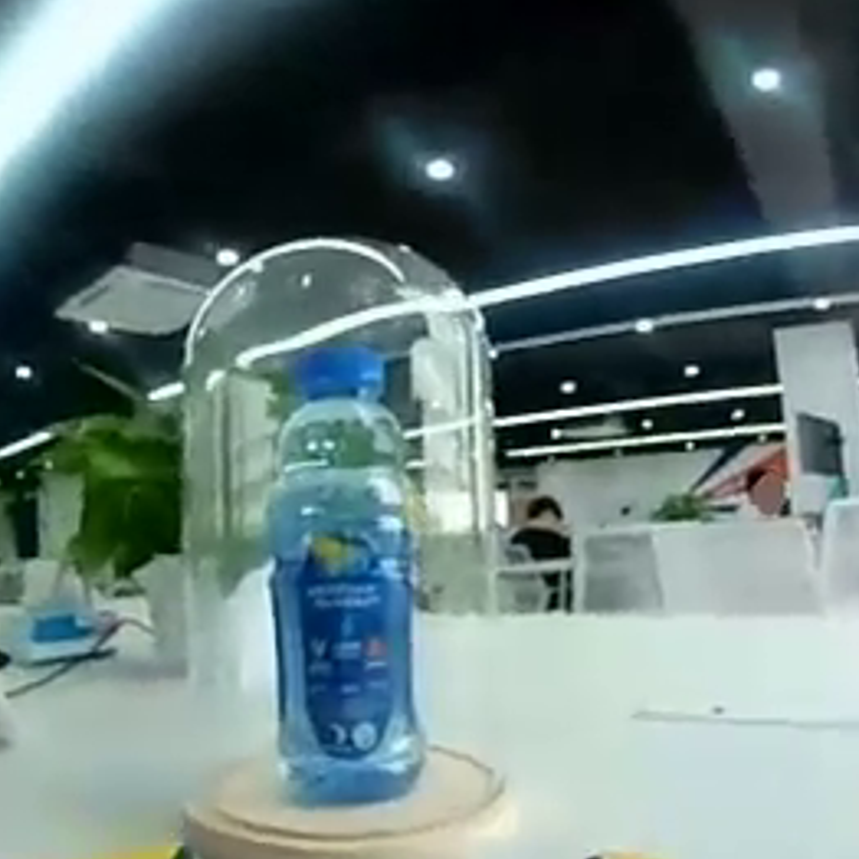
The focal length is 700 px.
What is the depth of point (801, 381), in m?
4.54
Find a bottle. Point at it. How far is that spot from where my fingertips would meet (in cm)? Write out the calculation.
Where the fingertips would meet: pixel (453, 812), depth ≈ 12.8 cm
Bottle: pixel (342, 536), depth ≈ 29.2 cm
Ahead = object depth - fingertip depth = 29.2 - 12.8 = 16.4 cm
Right of the fingertips ≈ -3.4 cm
Down from the fingertips ≈ -5.2 cm
Distance = √(ahead² + right² + down²) = √(16.4² + (-3.4)² + (-5.2)²) = 17.5 cm
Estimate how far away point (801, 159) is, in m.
2.67
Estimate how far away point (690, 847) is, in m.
0.25
